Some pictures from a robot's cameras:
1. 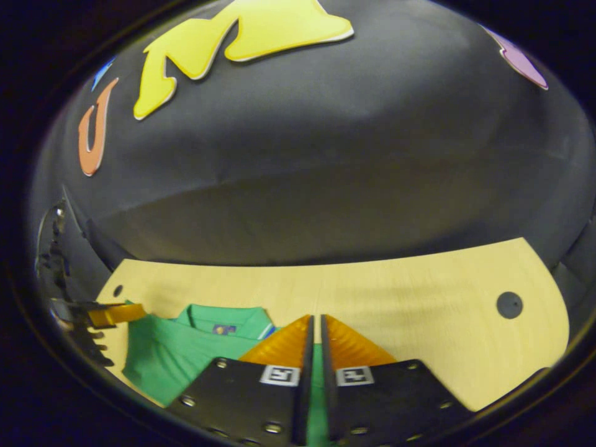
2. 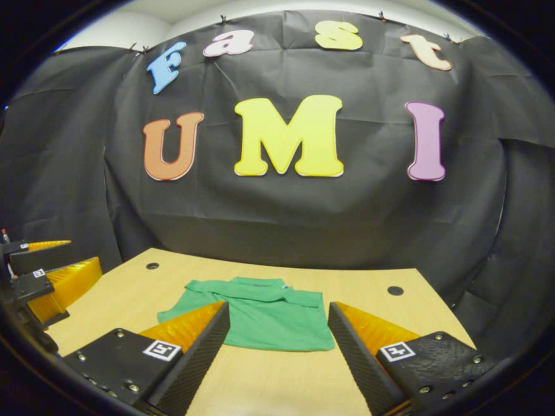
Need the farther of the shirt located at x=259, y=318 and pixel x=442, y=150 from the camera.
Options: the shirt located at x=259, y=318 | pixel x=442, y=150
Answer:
pixel x=442, y=150
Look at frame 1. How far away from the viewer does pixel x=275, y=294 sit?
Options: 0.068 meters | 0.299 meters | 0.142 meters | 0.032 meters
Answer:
0.299 meters
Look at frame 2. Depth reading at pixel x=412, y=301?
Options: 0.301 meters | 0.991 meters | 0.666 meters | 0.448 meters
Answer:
0.448 meters
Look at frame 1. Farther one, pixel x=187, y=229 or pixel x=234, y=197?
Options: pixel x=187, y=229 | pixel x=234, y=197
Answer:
pixel x=187, y=229
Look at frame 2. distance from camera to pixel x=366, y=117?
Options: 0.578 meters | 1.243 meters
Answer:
0.578 meters
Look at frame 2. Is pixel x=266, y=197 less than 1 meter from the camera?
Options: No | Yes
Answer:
Yes
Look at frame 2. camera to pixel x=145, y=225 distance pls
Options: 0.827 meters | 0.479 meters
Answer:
0.827 meters
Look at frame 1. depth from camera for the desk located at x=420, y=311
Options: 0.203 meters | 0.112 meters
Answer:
0.203 meters
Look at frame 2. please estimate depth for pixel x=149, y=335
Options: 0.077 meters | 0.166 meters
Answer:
0.077 meters
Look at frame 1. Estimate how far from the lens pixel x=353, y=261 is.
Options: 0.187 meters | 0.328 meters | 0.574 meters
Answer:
0.328 meters
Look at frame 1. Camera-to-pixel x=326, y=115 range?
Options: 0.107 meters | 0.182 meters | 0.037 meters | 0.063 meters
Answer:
0.182 meters
